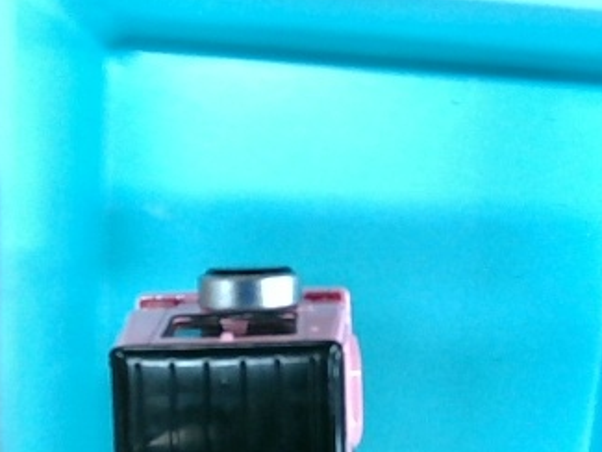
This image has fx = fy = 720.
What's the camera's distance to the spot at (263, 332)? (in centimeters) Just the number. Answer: 14.5
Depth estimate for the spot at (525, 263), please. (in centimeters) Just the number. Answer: 30.6
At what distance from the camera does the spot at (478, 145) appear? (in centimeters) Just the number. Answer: 29.7
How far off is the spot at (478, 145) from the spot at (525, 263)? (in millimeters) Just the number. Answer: 55
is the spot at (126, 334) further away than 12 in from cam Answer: No.
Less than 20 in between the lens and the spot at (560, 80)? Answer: Yes.
